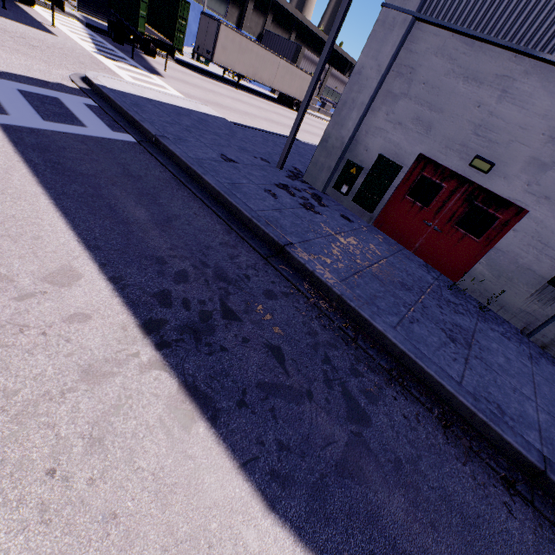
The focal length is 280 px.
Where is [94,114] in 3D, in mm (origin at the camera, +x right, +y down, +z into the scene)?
(-4985, -4443, 7543)

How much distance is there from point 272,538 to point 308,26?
202 feet

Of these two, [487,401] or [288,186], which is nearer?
[487,401]

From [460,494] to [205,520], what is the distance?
293cm

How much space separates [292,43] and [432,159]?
43.7 meters

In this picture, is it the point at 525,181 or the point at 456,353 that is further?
the point at 525,181

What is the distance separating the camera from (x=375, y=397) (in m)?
3.81

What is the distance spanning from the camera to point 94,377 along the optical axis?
2605mm

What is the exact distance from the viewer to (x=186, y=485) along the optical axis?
227 centimetres

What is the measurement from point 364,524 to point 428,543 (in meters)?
0.71

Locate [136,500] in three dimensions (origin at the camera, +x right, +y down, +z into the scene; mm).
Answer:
(-1056, 1674, 2080)

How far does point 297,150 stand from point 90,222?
1164cm

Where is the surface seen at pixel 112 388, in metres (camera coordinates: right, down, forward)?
(-1.54, 1.04, 2.59)

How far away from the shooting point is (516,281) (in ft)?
23.1

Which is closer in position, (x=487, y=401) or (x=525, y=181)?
(x=487, y=401)

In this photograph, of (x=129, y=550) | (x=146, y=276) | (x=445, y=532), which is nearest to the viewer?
(x=129, y=550)

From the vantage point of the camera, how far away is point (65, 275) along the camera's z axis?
332 cm

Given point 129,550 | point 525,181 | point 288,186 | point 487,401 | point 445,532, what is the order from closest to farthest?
1. point 129,550
2. point 445,532
3. point 487,401
4. point 525,181
5. point 288,186

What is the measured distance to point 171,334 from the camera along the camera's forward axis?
3.29m

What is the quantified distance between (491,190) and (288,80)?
2986 centimetres

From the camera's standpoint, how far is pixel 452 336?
5.45m

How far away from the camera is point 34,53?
9562mm

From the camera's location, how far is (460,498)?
3166mm
